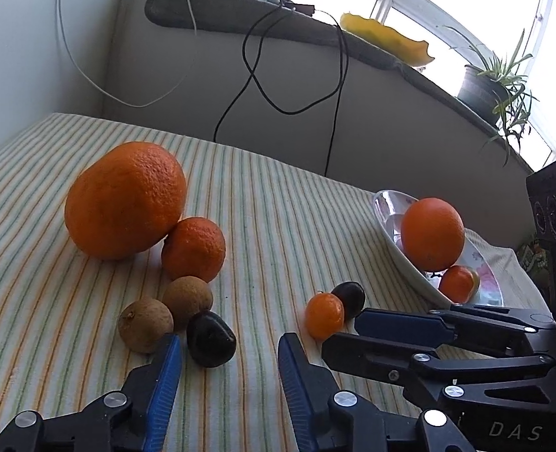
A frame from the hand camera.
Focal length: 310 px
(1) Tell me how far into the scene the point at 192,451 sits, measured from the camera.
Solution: 96 mm.
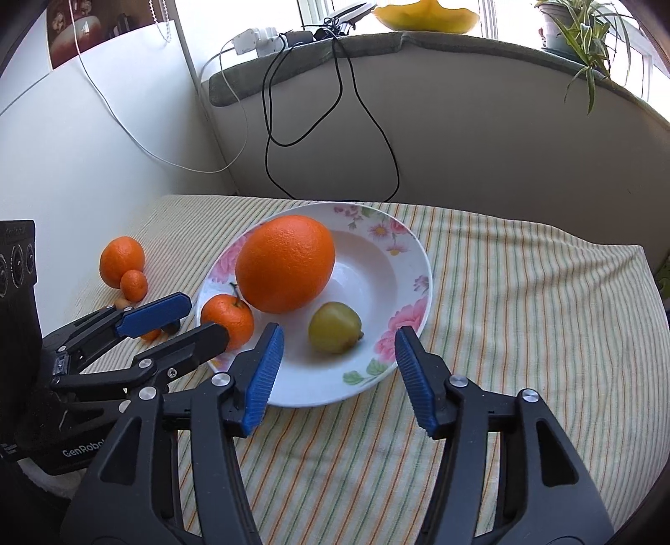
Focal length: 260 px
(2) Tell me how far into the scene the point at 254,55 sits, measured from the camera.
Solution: 406 mm.
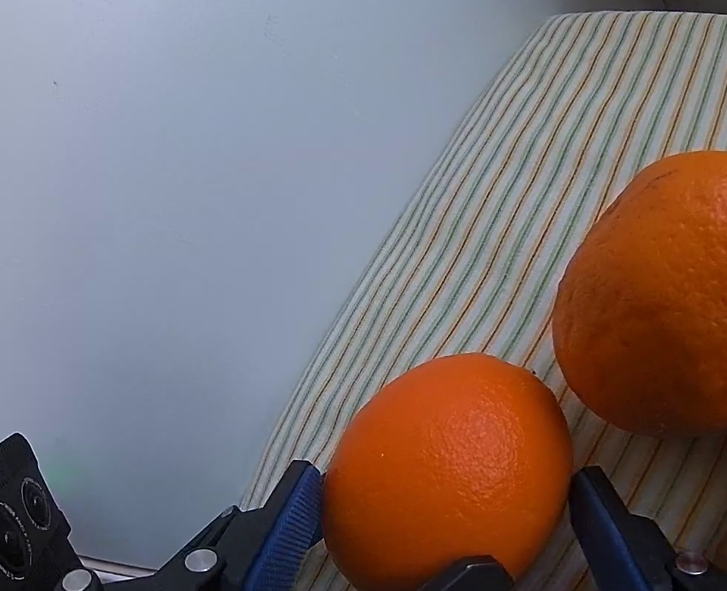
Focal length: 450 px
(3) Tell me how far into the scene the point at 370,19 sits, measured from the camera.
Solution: 198 mm.
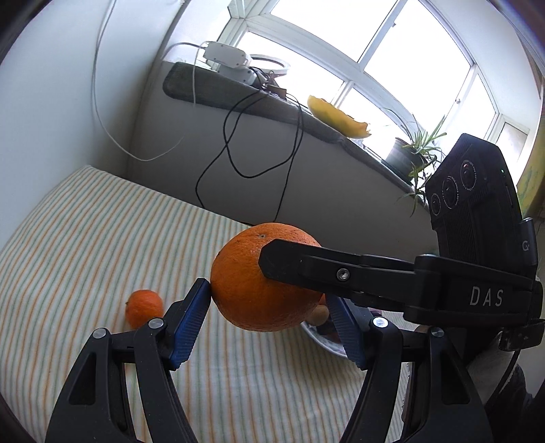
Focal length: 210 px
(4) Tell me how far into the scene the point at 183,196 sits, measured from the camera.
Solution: 498 mm.
